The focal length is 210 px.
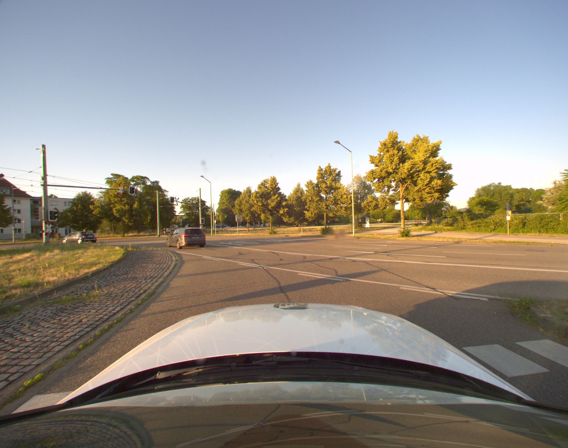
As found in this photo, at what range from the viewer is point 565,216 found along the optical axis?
747 inches

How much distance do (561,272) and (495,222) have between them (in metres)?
22.2

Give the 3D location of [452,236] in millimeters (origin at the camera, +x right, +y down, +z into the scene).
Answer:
(15249, 1229, 19724)

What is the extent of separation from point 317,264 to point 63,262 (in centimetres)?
1020

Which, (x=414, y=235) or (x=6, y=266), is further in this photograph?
(x=414, y=235)

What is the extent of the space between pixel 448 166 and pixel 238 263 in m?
21.1

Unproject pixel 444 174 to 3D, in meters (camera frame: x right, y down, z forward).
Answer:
(14.37, -4.40, 19.45)

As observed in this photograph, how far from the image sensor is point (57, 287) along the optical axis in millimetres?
4901

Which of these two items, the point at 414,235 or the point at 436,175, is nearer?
the point at 436,175

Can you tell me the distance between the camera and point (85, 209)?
149ft

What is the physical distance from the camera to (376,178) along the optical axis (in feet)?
73.2

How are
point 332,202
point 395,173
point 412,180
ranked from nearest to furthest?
point 395,173
point 412,180
point 332,202

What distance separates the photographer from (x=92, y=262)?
325 inches

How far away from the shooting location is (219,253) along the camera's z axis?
37.6ft

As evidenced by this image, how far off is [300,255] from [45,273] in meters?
8.81

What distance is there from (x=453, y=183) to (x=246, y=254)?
64.1ft

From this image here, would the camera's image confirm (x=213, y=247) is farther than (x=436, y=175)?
No

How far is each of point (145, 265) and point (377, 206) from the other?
21460 mm

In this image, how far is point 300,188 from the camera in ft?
136

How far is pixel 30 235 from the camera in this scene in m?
56.4

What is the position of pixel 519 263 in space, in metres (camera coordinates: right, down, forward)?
(8.20, 1.43, 7.55)

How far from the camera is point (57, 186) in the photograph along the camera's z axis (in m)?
18.9

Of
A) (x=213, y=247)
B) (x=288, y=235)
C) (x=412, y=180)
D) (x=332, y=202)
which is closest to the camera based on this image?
(x=213, y=247)
